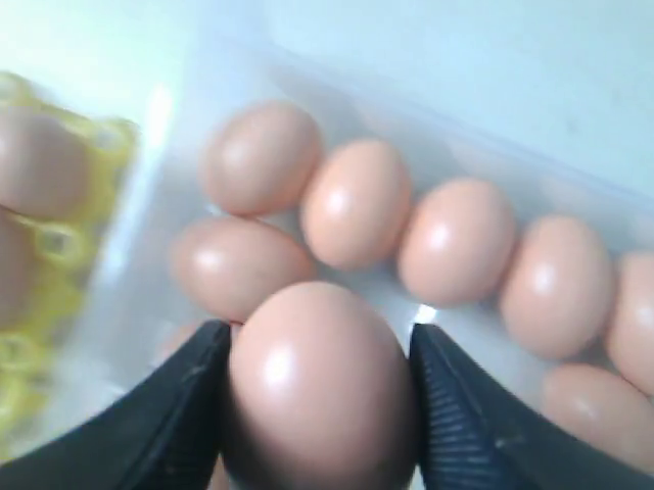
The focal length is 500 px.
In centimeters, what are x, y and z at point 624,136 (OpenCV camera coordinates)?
(14.0, -4.1, 23.8)

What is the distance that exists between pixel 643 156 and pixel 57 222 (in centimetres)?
26.1

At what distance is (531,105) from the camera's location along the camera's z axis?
0.241 meters

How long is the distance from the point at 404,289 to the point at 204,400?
0.510 feet

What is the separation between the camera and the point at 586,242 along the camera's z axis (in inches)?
7.55

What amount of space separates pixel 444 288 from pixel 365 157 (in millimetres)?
60

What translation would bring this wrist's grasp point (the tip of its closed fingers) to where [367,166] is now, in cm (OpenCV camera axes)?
(1.6, -5.3, 6.6)

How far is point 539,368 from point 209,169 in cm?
17.0

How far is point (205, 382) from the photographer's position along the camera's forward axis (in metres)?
0.095

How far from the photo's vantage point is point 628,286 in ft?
0.623

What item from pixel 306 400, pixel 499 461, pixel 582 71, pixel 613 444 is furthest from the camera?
pixel 582 71

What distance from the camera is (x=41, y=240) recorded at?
0.664ft

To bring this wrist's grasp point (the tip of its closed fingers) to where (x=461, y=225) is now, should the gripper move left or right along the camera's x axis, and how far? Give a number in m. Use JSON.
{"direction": "right", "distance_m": 0.052}

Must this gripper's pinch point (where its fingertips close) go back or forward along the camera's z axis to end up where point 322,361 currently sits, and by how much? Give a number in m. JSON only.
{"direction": "back", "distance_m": 0.023}

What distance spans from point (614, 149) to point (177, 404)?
23.3 cm

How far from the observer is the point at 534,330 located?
19.7 centimetres

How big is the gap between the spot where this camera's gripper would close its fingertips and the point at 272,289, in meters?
0.076

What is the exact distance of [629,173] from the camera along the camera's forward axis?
23.8 cm

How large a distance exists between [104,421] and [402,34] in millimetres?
222

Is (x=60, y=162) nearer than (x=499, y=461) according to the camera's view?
No

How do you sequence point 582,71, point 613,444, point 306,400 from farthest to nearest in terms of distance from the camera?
point 582,71 > point 613,444 > point 306,400

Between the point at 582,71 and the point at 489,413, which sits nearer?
the point at 489,413

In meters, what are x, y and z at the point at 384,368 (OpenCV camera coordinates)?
(0.012, 0.029, 0.102)

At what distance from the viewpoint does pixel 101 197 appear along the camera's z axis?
217 mm

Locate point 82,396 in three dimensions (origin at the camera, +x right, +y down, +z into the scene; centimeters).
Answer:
(-11.9, 8.5, 24.9)

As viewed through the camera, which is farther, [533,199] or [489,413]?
[533,199]

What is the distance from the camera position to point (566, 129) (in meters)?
0.240
